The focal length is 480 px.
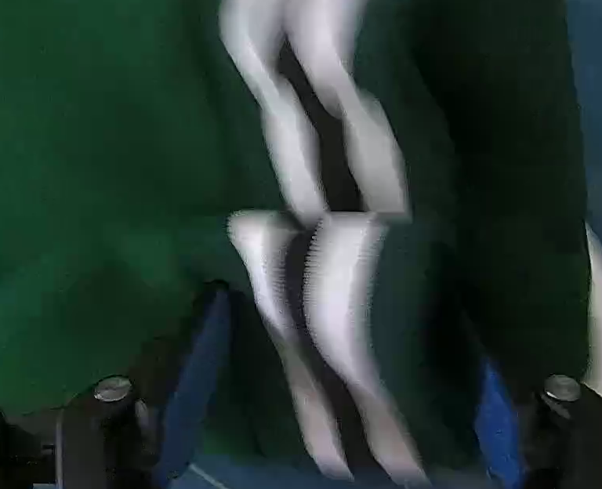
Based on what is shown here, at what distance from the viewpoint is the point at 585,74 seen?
164 mm

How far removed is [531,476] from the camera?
0.229ft

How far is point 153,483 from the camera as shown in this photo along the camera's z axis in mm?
74

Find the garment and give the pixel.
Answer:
[28, 31]

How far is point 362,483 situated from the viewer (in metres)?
0.210

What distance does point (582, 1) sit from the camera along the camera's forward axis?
0.520 ft

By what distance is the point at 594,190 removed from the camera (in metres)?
0.172
